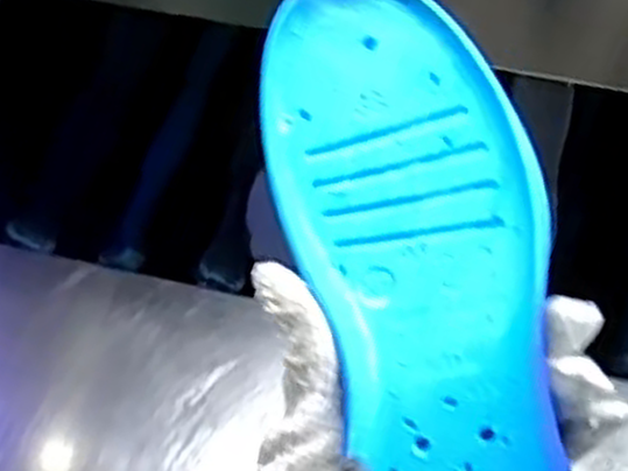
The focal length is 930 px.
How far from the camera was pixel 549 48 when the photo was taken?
31.19 inches

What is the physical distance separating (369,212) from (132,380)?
45.7 cm

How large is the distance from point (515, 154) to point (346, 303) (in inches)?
3.33

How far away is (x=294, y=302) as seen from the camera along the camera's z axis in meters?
0.338

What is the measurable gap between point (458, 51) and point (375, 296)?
0.097m

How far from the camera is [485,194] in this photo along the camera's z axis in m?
0.349

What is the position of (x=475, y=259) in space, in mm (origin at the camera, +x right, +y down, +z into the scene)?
(61, 9, 345)

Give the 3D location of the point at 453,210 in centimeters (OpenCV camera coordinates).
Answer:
(5.4, -0.9, 35.2)

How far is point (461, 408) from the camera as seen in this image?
1.095 ft

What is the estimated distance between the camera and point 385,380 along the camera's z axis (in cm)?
34.1

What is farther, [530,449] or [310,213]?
[310,213]

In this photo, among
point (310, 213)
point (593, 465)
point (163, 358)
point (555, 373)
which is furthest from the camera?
point (163, 358)

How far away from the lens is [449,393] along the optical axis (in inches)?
13.22

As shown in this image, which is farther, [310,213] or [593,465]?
[593,465]

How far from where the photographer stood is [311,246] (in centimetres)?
35.8

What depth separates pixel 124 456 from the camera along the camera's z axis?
0.725 meters

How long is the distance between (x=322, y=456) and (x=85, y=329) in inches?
19.84

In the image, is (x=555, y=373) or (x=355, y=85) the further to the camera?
(x=355, y=85)

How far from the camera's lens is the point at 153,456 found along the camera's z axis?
0.721 m

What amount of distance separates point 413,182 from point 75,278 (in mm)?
537

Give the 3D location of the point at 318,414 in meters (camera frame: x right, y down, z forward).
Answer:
(0.002, 0.066, 0.339)

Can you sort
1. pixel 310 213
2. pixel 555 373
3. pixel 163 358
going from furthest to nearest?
1. pixel 163 358
2. pixel 310 213
3. pixel 555 373

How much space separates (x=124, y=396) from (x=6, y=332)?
13.6cm
